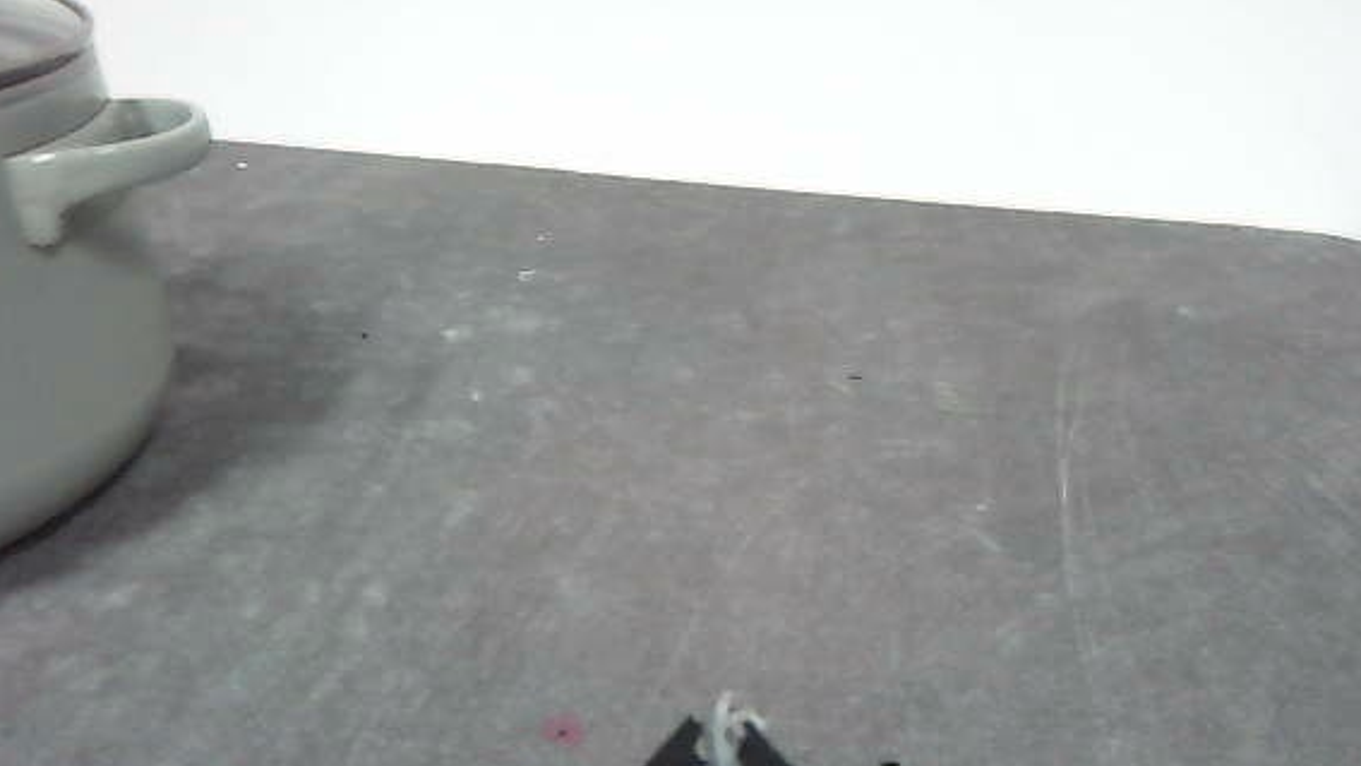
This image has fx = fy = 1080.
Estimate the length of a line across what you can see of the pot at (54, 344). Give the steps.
Physical span: about 16.2 cm
Opposite edges: (74, 6), (74, 500)
Span in the image = 500 - 6 = 494 px
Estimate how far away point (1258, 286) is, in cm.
64.5
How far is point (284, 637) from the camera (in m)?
0.322
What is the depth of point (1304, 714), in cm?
32.7
